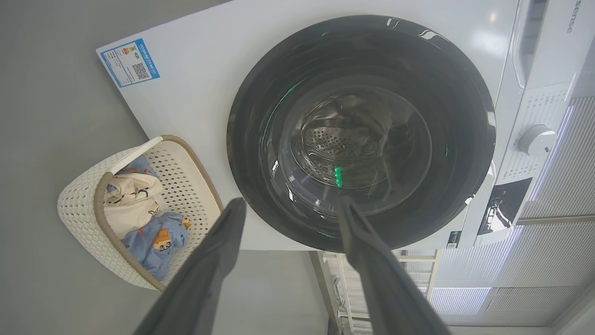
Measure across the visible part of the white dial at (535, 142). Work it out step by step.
Real size ≈ 5.6 cm
Edge pixels: (528, 155), (546, 125)
Size in the image = √((546 - 528)² + (155 - 125)²) = 35 px
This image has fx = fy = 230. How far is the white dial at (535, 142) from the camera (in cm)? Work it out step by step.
Distance from the camera = focal length · real size / size in the image = 230 · 5.6 / 35 = 36.8 cm
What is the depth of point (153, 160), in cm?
49.4
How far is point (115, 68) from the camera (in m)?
0.433
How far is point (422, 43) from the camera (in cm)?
31.4
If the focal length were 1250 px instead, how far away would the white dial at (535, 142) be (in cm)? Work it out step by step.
Distance from the camera = focal length · real size / size in the image = 1250 · 5.6 / 35 = 200.0 cm
